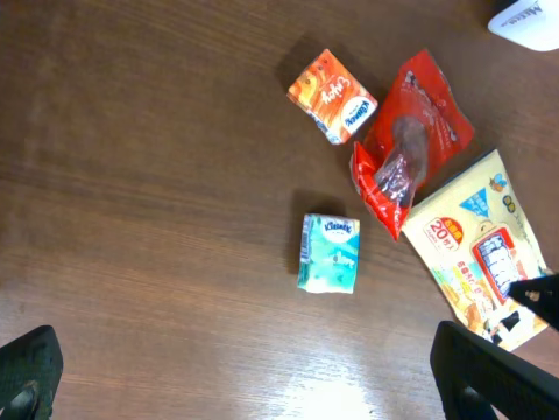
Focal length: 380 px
### Okay, the point at (27, 76) versus the point at (492, 316): which one's closer to the camera?
point at (27, 76)

### I'd like the distance from the camera to the point at (429, 189). I need it in inches. Digits only.
16.9

### How far from the camera would you say the point at (126, 236) is in inches? Digits only.
13.7

### Distance to the point at (218, 146) exceeds distance to the point at (448, 396) by how much in inches? Digits only.
10.7

### what depth is the point at (354, 49) at
I need it in inches. Digits only.
15.4

### how far is the point at (218, 146) from the point at (126, 236) in real life
I need it in inches. Digits only.
4.8

